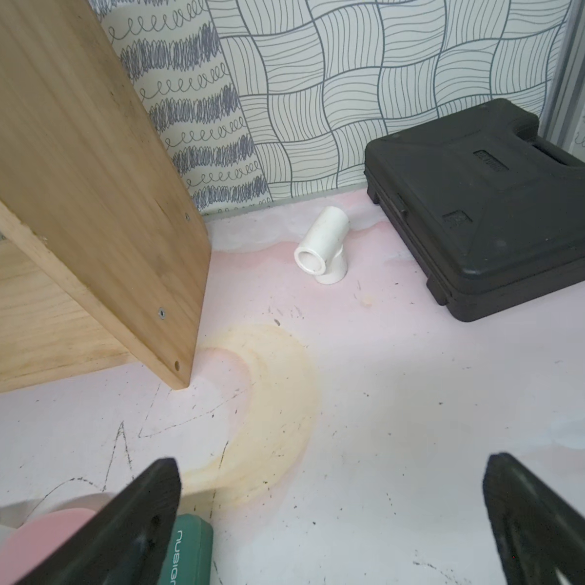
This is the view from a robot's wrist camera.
**Question:** By how much, and which way, is the green case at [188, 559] off to the side of the gripper?
1) 3 inches to the left
2) 3 inches to the right
**Answer:** 1

